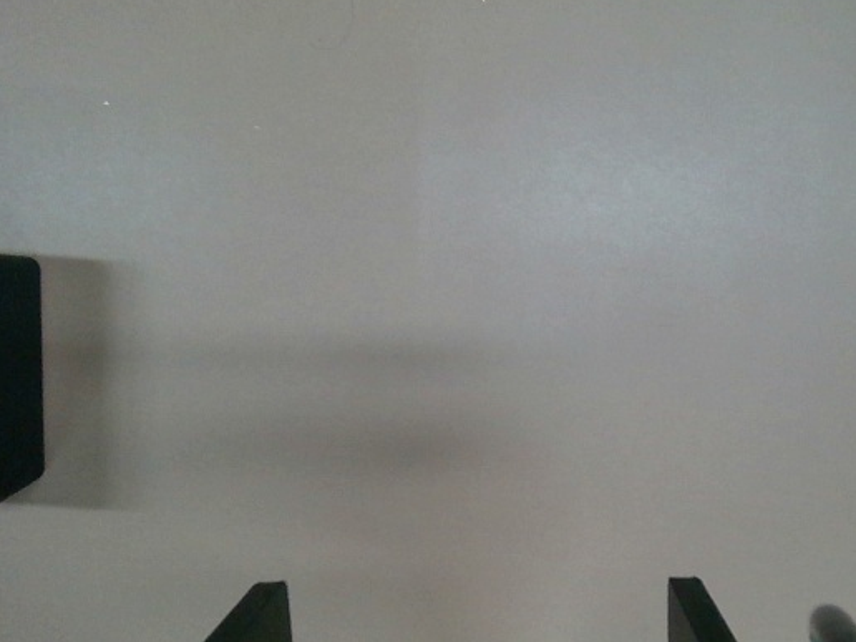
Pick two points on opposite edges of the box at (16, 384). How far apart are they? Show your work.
True size ≈ 22.3 cm
Opposite edges: (16, 256), (16, 493)
Size in the image = 493 − 256 = 237 px
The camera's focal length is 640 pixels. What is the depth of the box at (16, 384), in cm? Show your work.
Depth = focal length × true size ÷ size in the image = 640 × 22.3 ÷ 237 = 60.2 cm
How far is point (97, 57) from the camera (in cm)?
58.7
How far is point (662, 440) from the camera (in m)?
0.648
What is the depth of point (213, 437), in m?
0.642
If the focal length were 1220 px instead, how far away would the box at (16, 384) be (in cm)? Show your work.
Depth = focal length × true size ÷ size in the image = 1220 × 22.3 ÷ 237 = 114.8 cm
